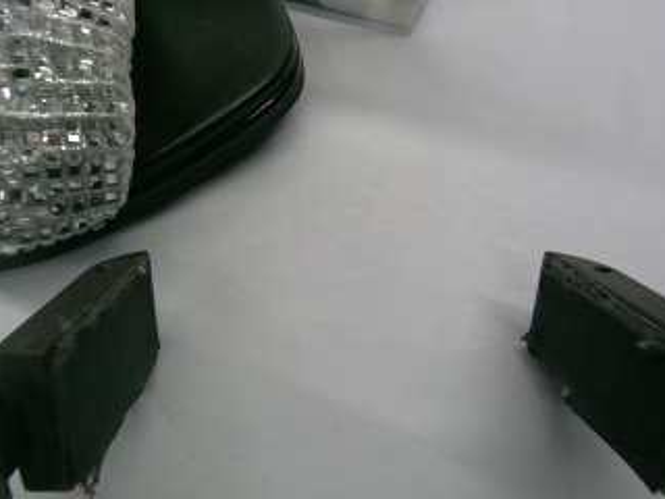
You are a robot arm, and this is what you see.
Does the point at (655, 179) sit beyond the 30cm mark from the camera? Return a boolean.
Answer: False
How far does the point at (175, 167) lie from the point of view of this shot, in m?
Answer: The camera is 0.113m from the point at (175, 167).
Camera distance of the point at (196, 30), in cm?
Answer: I'd say 13.5cm.
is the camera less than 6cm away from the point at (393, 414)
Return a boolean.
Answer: False
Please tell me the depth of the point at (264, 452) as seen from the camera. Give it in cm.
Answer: Roughly 9.4cm.
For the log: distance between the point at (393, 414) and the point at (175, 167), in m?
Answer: They're about 0.079m apart.
